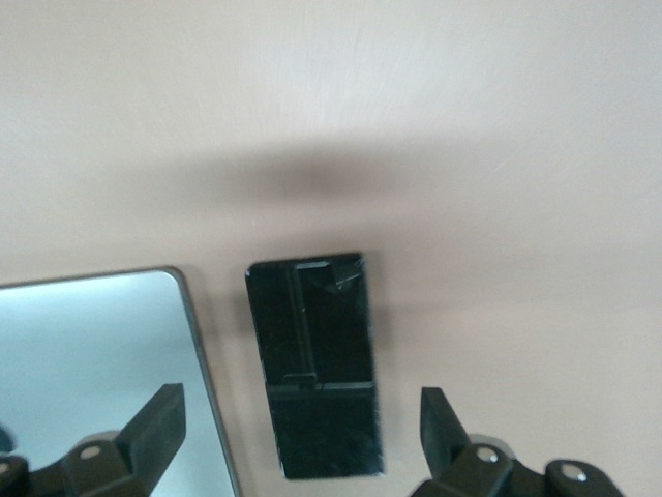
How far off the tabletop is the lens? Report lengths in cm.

22.1

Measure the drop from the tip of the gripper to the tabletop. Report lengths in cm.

8.2

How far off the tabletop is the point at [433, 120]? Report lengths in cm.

0.0

